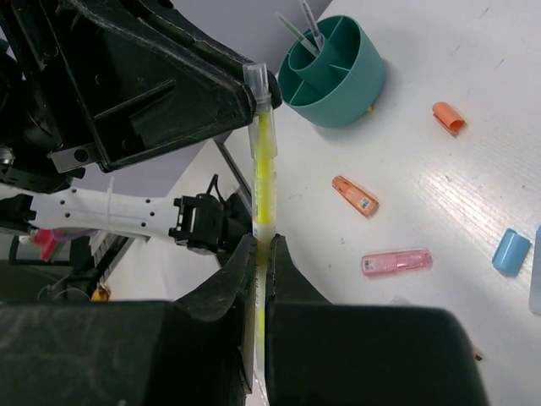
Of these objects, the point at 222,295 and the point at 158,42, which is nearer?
the point at 222,295

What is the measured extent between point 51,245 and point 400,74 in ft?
4.56

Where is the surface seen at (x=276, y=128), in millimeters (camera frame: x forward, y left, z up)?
(644, 2, 139)

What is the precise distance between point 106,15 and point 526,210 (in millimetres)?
397

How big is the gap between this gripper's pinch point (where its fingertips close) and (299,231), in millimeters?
389

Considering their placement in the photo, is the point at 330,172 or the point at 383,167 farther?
the point at 330,172

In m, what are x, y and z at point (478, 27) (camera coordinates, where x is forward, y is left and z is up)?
(0.432, -0.265, 0.228)

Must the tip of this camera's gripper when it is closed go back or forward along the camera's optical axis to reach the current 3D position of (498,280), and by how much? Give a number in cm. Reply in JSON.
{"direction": "forward", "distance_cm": 19.0}

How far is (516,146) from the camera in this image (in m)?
0.36

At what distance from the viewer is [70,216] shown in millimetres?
451

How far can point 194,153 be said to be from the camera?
0.80 meters

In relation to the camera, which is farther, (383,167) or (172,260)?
(172,260)

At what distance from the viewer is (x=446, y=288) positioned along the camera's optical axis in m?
0.37

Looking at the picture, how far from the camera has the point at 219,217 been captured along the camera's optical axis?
1.673 ft

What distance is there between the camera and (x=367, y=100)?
0.48 meters

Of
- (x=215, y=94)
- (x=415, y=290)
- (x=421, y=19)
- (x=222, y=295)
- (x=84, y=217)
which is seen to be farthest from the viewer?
(x=421, y=19)

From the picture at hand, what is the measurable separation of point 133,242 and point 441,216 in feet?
2.56

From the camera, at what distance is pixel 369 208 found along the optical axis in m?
0.45

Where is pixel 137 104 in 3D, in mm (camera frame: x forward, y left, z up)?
(138, 59, 40)

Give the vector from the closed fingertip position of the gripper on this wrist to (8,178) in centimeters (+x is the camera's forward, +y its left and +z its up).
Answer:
(10.7, 20.5, 3.6)

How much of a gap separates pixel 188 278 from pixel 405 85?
0.54 m

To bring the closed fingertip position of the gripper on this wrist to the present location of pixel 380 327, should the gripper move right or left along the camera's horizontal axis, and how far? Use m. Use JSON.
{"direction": "right", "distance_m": 0.016}

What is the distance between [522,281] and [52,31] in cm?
41.4

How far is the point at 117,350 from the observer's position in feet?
0.10

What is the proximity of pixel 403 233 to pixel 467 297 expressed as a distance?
0.333ft

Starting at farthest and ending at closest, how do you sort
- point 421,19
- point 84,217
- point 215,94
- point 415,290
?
point 421,19 > point 84,217 > point 415,290 > point 215,94

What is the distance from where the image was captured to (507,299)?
33.0cm
